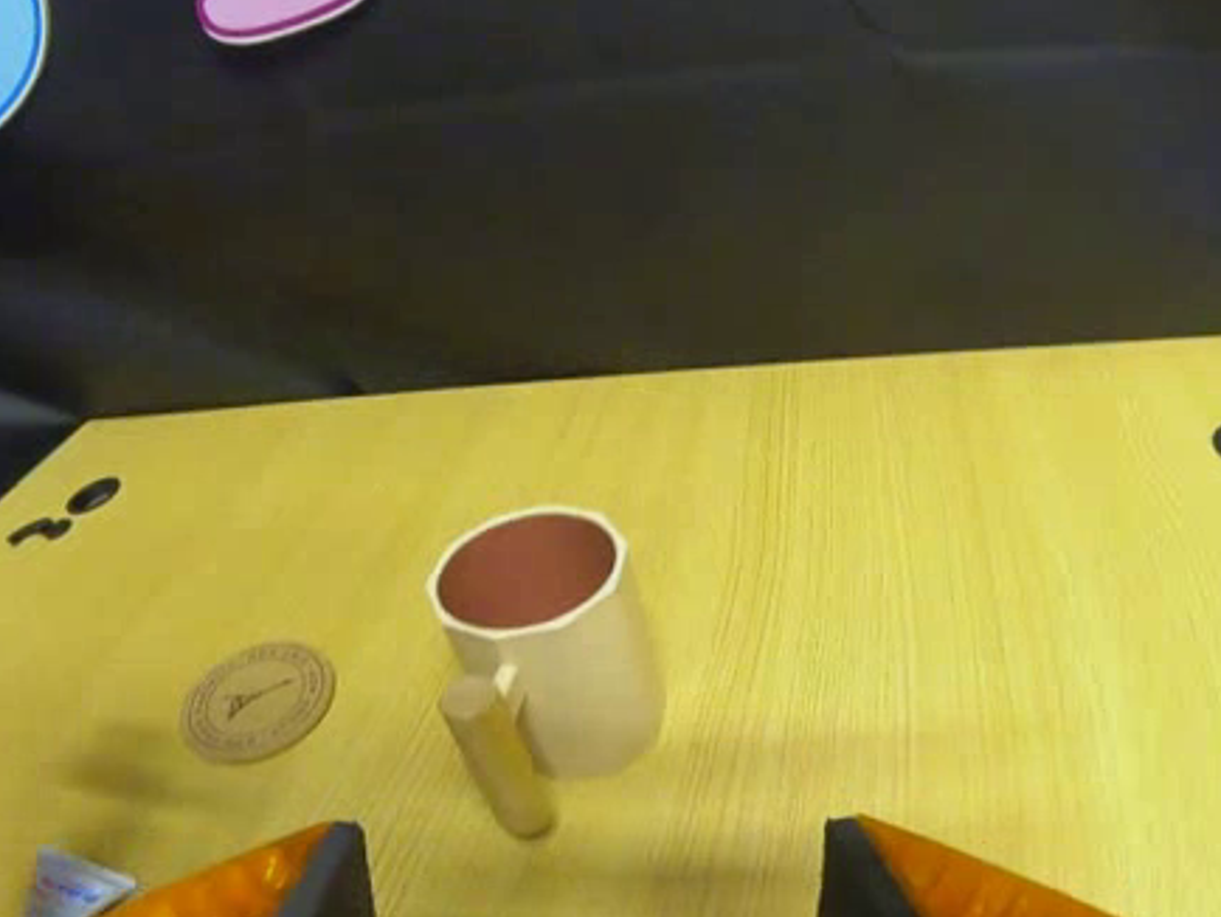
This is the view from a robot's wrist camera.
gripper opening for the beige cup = 6.8 centimetres
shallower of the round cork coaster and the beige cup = the beige cup
